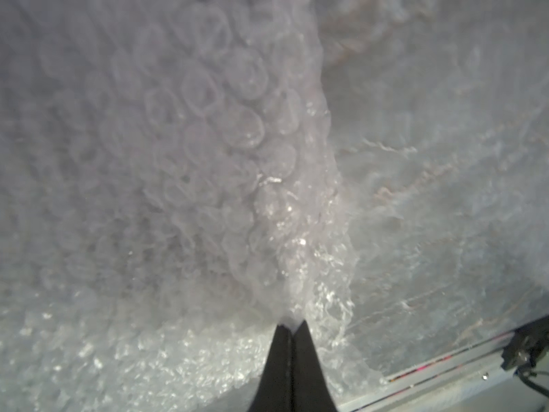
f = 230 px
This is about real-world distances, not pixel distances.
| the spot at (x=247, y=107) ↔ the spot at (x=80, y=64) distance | 1.8in |
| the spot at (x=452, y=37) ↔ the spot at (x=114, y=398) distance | 8.4in |
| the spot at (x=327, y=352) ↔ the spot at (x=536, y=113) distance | 6.9in |
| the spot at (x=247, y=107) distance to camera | 2.9in |
